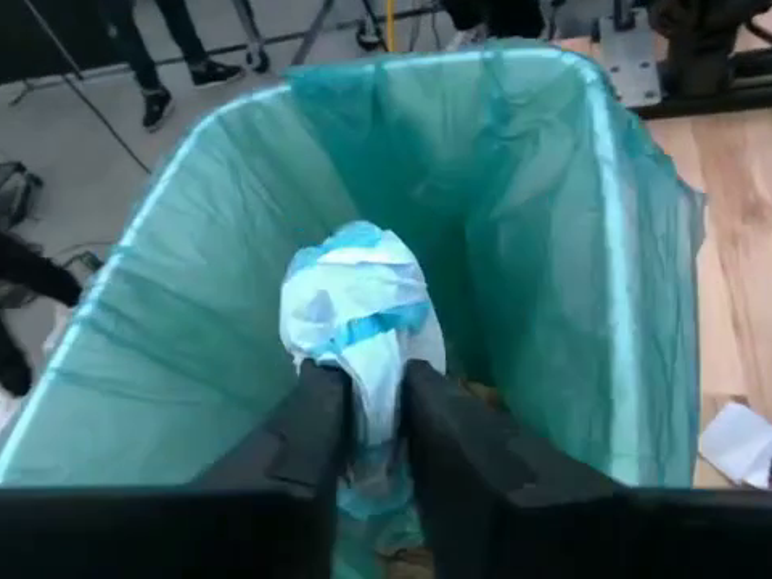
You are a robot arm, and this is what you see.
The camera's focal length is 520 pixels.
**What lateral correction lines the TCP up with the bin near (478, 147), in mm?**
52 mm to the right

**To aim straight at the bin, how far up or down in the gripper frame should the gripper travel, in mm?**
38 mm up

**how far do the fingers have to go forward to get to the bin
Report lengths in mm.**
139 mm

